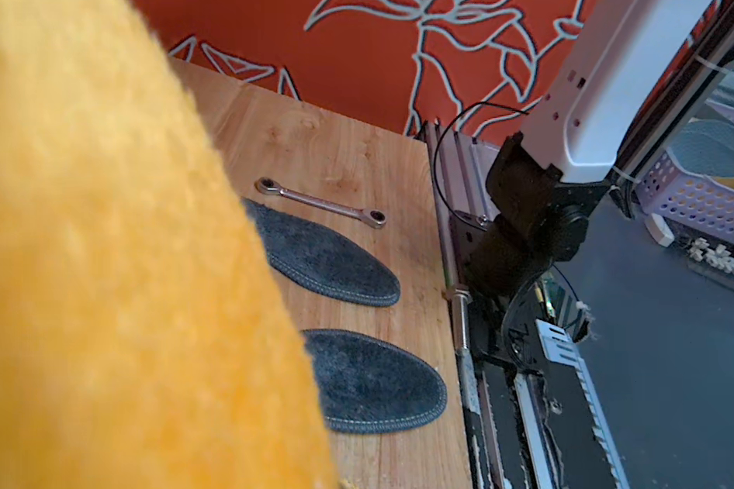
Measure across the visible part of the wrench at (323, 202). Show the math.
Real size: about 14.4 cm
Edges: (256, 182), (386, 222)
Size in the image = sqrt((386 - 256)^2 + (222 - 182)^2) = 136 px
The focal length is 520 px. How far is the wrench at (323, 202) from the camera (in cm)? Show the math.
Distance = focal length * real size / size in the image = 520 * 14.4 / 136 = 55.1 cm
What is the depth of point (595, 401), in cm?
45.7
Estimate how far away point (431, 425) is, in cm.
39.0
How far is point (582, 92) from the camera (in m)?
0.387
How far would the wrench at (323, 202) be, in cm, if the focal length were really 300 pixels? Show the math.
Distance = focal length * real size / size in the image = 300 * 14.4 / 136 = 31.8 cm
